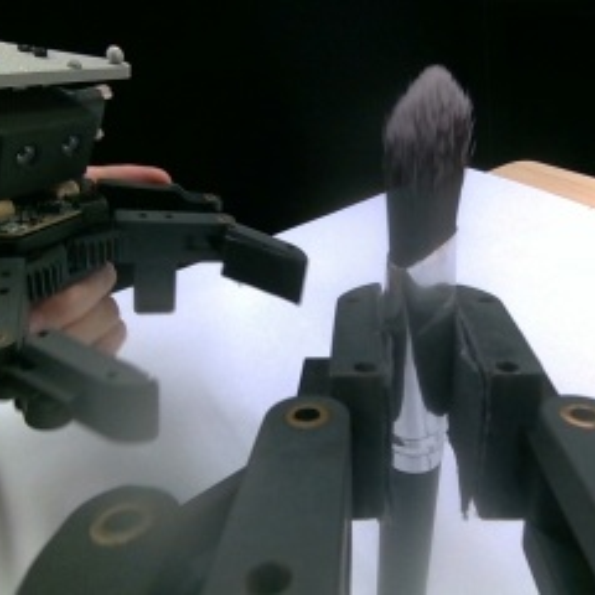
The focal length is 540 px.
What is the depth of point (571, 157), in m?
1.260
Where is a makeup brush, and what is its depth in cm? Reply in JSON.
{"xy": [430, 120], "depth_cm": 7.3}
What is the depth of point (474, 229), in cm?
47.8
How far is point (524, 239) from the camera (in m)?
0.449
